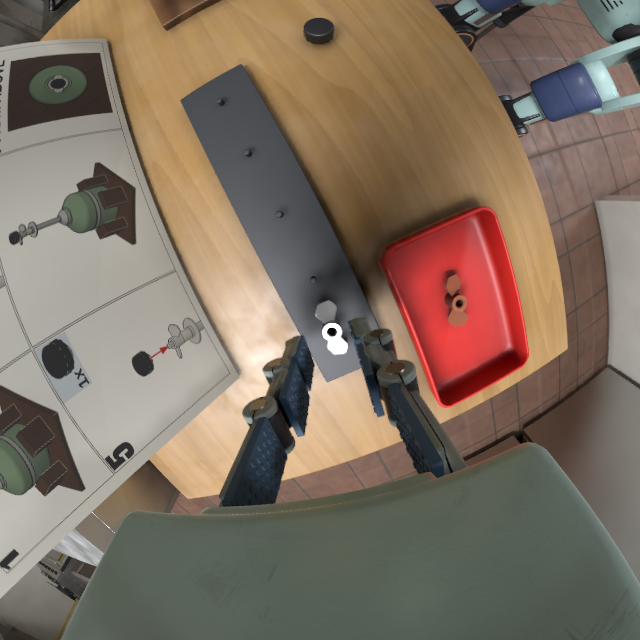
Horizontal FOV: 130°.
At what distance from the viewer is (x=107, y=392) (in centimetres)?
14.9

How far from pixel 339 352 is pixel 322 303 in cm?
4.2

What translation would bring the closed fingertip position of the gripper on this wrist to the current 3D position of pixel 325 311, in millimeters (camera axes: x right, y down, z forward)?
(-3, -29, 41)

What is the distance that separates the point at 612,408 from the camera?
831 mm

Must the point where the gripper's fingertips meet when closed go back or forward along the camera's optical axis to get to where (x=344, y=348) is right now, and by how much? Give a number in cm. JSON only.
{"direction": "forward", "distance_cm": 4.8}

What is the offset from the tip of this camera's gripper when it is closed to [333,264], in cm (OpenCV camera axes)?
(0.3, -6.4, 4.0)

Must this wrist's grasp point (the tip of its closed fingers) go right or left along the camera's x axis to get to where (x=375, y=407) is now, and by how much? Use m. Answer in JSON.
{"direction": "right", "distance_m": 0.018}

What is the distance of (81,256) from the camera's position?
5.73 inches

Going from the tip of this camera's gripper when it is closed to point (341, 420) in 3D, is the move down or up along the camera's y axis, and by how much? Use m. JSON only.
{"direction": "down", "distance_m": 0.076}

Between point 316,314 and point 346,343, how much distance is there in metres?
0.03

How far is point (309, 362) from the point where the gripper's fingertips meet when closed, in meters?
0.02

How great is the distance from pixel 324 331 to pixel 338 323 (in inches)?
0.50

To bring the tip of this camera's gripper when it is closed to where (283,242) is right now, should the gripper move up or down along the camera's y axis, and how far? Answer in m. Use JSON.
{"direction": "up", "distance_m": 0.080}

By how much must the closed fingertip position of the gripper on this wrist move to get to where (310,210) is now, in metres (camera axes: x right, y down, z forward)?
(-0.014, -0.103, 0.028)

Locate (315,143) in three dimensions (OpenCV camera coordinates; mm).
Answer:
(-3, -137, 189)

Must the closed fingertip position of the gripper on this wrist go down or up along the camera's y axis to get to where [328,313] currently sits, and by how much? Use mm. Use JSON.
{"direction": "up", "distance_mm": 27}

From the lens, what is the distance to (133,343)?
17.2 cm

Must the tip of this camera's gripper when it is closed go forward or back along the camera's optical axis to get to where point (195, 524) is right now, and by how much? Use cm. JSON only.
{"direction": "back", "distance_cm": 12.7}

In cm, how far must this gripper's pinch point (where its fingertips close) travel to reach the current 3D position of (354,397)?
10.2

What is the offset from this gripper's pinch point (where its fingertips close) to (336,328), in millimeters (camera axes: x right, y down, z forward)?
(5, -16, 38)
